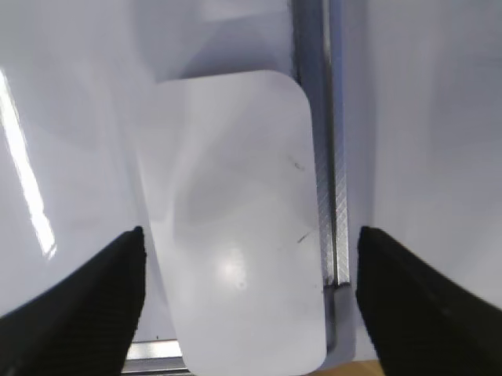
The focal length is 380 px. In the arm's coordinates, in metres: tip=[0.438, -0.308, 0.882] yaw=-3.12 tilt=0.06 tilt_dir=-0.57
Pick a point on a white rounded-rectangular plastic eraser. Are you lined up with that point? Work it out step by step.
White rounded-rectangular plastic eraser: at (239, 227)
Spot straight below the gripper: (250, 223)
Offset right in the picture ≈ -0.004 m
Offset up in the picture ≈ -0.002 m
Picture right, in the arm's axes = (cos(yaw), sin(yaw)) = (cos(-3.12), sin(-3.12)) = (-1.000, -0.022)
Picture up, in the arm's axes = (-sin(yaw), cos(yaw)) = (0.022, -1.000)
Move = offset right × picture right + offset up × picture up = -0.004 × (-1.000, -0.022) + (-0.002) × (0.022, -1.000) = (0.004, 0.002) m
Target = tip + move = (0.438, -0.308) + (0.004, 0.002) = (0.442, -0.306) m
Length of the move = √(0.004² + 0.002²) = 0.004 m
Lined up (within 0.02 m)? 0.004 < 0.02, so yes
